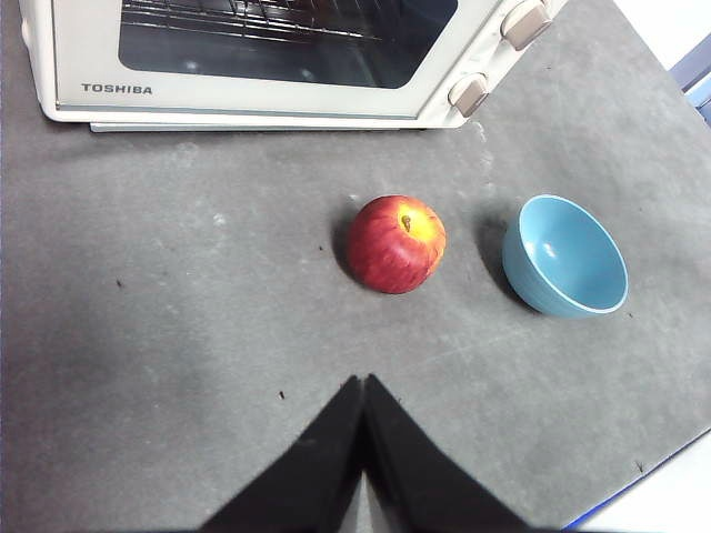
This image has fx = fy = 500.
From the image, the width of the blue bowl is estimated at 11.4 cm.
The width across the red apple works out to 7.1 cm.
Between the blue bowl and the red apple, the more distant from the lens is the blue bowl.
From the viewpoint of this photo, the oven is 35.5 cm away.
